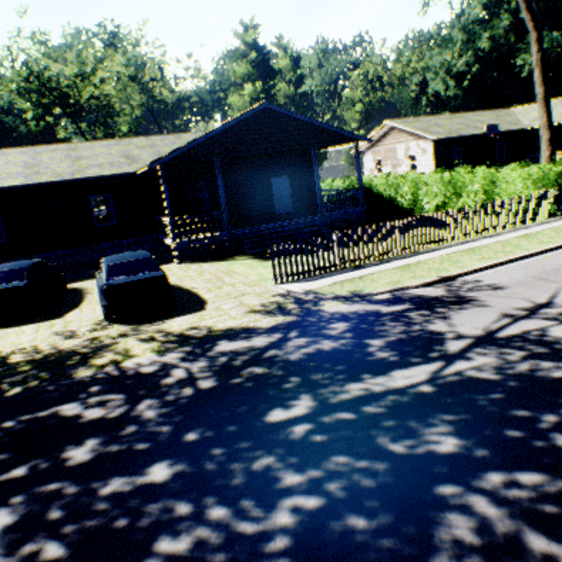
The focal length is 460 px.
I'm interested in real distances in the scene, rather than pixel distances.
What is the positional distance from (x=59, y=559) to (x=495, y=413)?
5.30 m

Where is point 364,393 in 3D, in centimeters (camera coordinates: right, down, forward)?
(131, 171, 708)

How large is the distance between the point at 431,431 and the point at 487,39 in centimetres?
5991

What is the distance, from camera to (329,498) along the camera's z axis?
506 centimetres

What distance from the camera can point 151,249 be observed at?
2725 centimetres

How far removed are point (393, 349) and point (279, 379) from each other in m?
2.21

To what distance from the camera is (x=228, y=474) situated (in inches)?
226

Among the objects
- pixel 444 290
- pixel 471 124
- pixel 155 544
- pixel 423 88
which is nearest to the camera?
pixel 155 544

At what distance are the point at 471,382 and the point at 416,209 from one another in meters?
21.0

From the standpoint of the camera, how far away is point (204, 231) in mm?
23946

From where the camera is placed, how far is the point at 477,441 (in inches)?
219

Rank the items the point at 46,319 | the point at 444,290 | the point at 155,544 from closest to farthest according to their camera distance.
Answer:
the point at 155,544, the point at 444,290, the point at 46,319

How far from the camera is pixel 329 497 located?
5078mm

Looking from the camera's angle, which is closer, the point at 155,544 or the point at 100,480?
the point at 155,544

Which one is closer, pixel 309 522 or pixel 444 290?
pixel 309 522

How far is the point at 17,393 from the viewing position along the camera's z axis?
9.13 m

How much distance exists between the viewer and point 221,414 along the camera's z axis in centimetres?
715

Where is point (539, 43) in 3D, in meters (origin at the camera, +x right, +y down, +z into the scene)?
(11.86, -10.89, 19.53)

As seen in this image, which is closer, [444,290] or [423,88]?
[444,290]

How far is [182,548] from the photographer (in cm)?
475

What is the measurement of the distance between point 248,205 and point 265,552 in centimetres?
2336

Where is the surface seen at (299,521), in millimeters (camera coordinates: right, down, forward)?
(202, 2435, 4822)

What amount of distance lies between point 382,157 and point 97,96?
40099 millimetres
